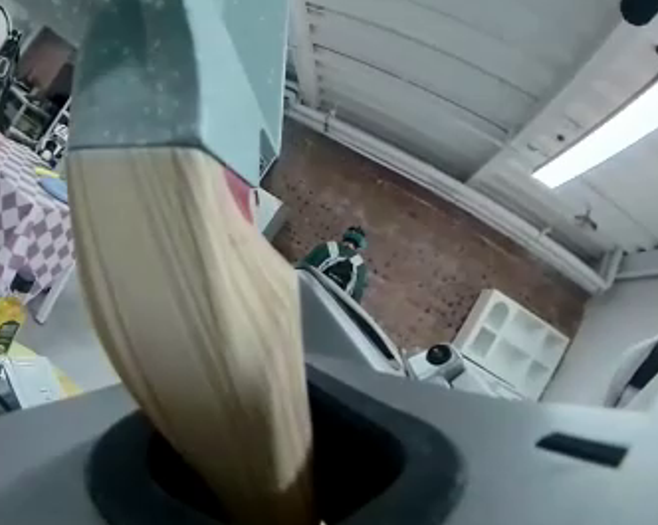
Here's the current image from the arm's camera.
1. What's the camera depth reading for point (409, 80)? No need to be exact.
2.2 m
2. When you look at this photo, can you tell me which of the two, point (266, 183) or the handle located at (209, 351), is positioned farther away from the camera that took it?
Point (266, 183)
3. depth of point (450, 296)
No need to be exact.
3.1 m
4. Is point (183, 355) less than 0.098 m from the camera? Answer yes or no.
Yes
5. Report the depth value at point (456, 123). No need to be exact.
2.4 m
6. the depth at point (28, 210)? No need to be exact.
0.7 m
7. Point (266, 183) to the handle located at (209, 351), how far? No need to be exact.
3.4 m
